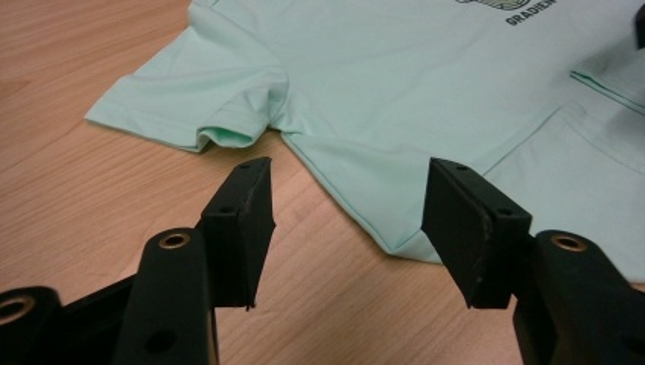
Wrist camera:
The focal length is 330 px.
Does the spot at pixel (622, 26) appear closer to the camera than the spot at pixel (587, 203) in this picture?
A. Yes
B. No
B.
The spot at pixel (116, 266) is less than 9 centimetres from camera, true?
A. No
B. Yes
A.
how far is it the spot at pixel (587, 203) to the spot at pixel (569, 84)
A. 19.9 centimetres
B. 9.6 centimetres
B.
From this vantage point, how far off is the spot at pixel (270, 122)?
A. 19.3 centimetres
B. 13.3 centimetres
A.
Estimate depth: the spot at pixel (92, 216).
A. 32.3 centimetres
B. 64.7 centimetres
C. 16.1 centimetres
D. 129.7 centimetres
C.
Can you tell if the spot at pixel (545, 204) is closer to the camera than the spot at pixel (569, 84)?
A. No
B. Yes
B.
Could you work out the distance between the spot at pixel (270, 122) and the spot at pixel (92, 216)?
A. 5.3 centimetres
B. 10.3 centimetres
B.
